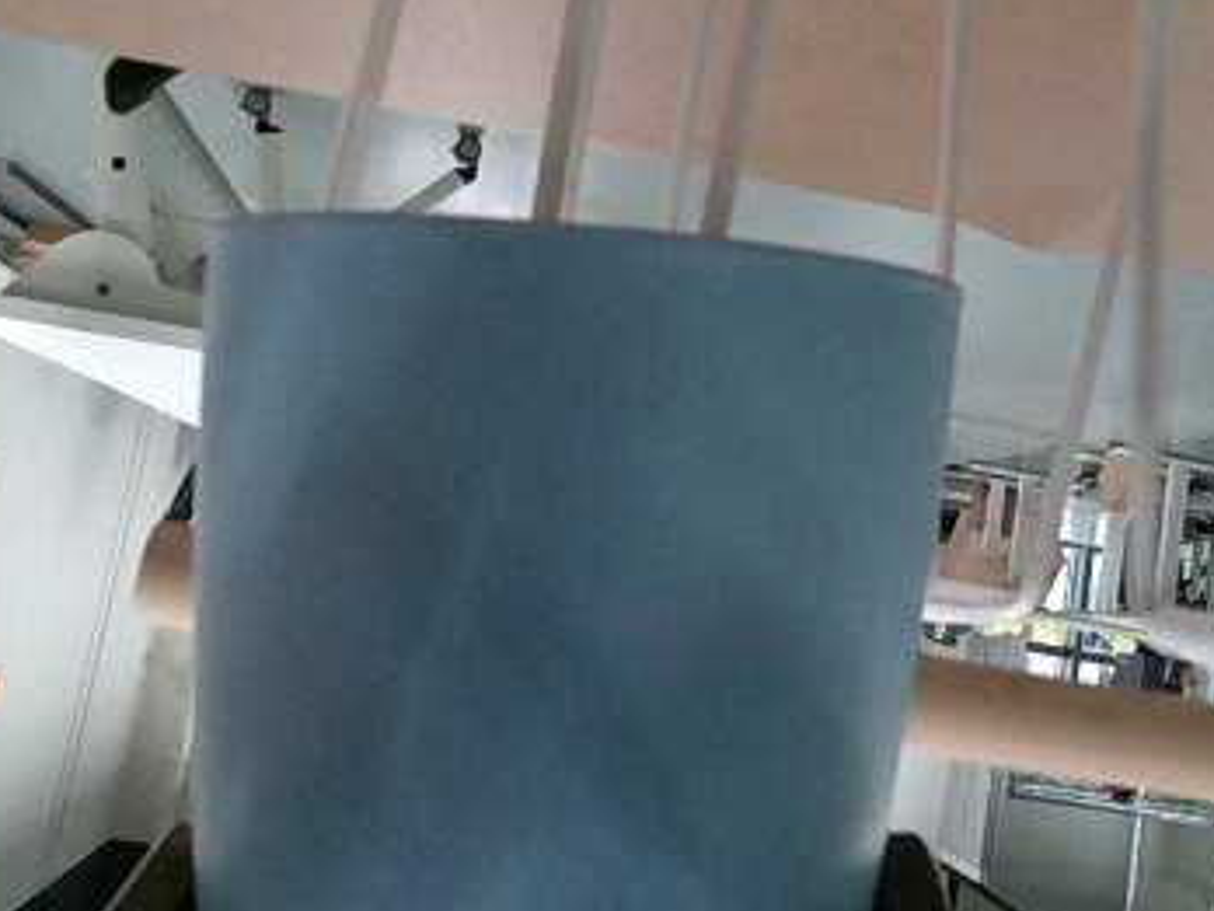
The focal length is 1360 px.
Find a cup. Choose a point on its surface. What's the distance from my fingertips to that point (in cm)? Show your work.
Where the fingertips would meet: pixel (546, 879), depth ≈ 16.4 cm
Cup: pixel (552, 741), depth ≈ 10.3 cm
Forward = object depth − fingertip depth = 10.3 − 16.4 = -6.1 cm
Right of the fingertips ≈ 0.4 cm
Down from the fingertips ≈ -3.4 cm
Total distance = √(forward² + right² + down²) = √((-6.1)² + 0.4² + (-3.4)²) = 7.0 cm
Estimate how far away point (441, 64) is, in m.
0.422
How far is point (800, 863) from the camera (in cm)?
11.3
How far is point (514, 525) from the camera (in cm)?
10.1
